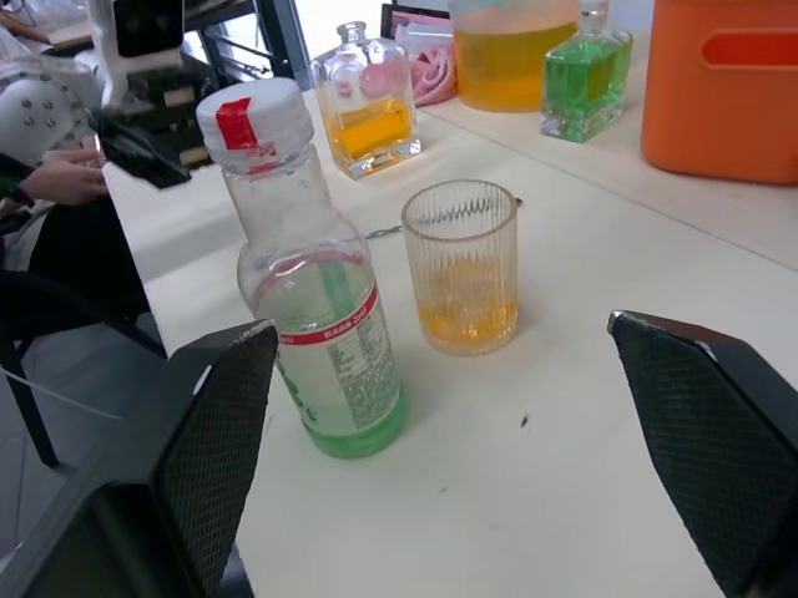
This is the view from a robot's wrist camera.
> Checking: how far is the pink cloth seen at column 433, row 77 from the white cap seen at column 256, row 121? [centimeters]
55.9 centimeters.
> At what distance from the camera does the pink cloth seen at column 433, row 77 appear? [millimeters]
664 millimeters.
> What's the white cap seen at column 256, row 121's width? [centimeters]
3.8 centimeters.
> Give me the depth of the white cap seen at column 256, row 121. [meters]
0.165 meters.
